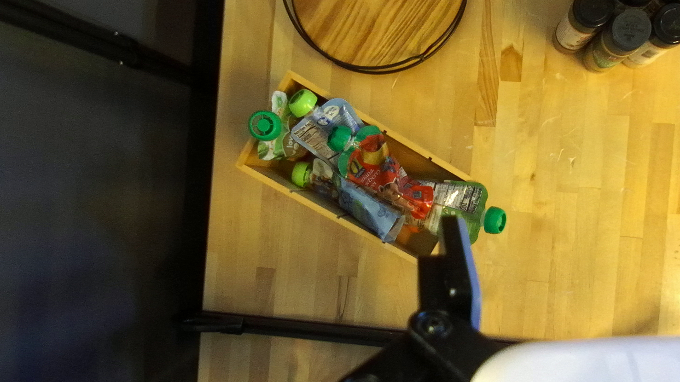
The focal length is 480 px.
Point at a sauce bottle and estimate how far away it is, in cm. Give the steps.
Pixel: (592, 7)
Edges: (569, 8), (596, 32)
Span in the image = sqrt((596 - 569)^2 + (32 - 8)^2) = 36 px
True span ≈ 3.9 cm
Distance from the camera = focal length * true span / span in the image = 480 * 3.9 / 36 = 52.0 cm
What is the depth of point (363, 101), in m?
0.656
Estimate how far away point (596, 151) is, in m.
0.629
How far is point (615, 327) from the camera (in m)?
0.629
